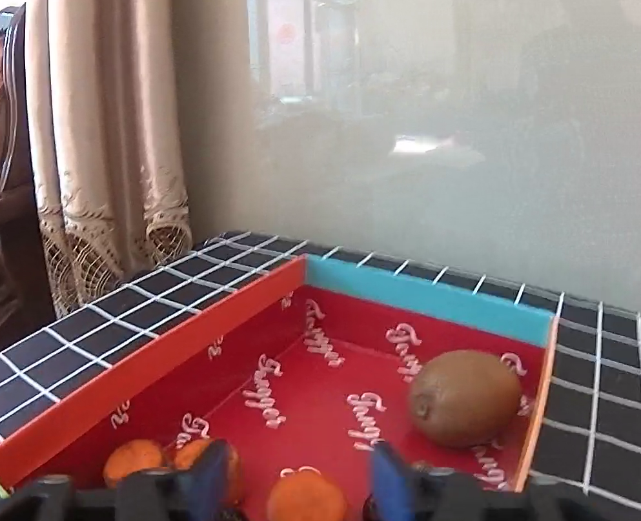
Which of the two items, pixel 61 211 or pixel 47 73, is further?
pixel 61 211

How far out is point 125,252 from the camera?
599 millimetres

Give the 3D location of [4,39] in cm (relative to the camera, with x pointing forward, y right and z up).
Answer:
(58.9, -49.2, 38.1)

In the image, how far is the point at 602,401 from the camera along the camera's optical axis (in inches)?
10.10

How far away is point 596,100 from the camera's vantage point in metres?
0.375

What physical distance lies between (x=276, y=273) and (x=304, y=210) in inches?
11.46

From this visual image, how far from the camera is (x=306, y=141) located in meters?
0.543

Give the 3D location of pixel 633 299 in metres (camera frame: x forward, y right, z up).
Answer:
(0.402, 0.310, -0.026)

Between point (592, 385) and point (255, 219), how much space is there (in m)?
0.447

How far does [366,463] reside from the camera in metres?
0.213

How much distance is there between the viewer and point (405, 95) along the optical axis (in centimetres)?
47.1

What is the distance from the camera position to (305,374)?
284 millimetres

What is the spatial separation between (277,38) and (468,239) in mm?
314

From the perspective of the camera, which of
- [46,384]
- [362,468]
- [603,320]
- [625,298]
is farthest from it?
[625,298]

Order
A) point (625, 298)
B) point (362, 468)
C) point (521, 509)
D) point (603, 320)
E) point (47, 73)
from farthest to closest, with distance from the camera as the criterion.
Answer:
point (47, 73)
point (625, 298)
point (603, 320)
point (362, 468)
point (521, 509)

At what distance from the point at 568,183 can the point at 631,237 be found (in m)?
0.081

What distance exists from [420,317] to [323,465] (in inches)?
4.40

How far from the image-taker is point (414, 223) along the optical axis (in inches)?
19.91

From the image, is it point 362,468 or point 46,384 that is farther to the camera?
point 46,384

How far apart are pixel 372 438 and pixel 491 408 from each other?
63 mm

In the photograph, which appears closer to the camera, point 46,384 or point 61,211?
point 46,384

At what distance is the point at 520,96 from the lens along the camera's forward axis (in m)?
0.412

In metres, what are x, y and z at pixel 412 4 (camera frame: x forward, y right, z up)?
(0.435, 0.094, 0.265)
